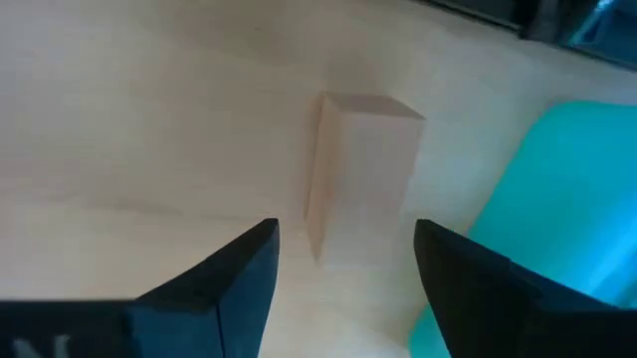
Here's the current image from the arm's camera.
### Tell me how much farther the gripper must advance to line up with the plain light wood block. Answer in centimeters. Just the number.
1.0

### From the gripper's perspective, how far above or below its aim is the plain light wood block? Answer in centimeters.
up: 3.4

